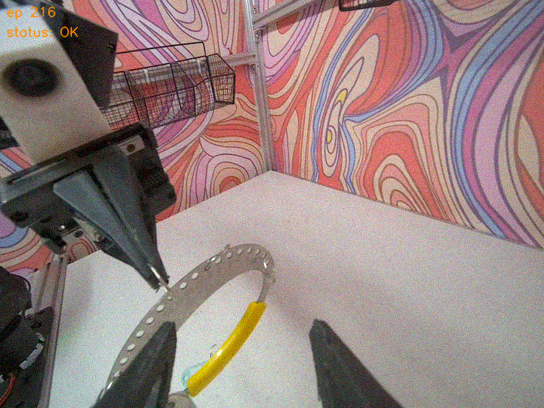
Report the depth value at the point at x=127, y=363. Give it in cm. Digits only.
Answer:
10.3
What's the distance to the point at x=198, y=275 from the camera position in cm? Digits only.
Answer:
12.0
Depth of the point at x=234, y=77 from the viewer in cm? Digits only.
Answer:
57.0
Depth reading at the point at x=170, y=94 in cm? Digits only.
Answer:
61.2
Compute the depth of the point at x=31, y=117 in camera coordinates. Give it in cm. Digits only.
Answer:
9.3
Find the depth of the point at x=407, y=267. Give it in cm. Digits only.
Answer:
42.3
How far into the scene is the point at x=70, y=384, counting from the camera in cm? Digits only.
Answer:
28.7
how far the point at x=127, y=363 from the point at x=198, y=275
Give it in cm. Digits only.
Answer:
5.1
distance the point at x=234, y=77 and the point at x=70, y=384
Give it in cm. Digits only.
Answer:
64.0
